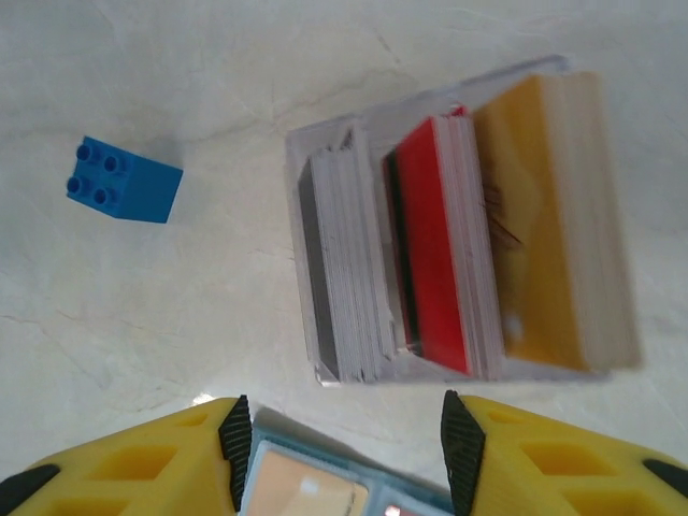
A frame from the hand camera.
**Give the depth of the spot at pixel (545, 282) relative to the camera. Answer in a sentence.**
It's roughly 13 cm from the lens.

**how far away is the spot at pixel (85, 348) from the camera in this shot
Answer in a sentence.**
That's 25 cm.

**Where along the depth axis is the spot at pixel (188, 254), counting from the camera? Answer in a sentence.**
It's roughly 23 cm from the lens.

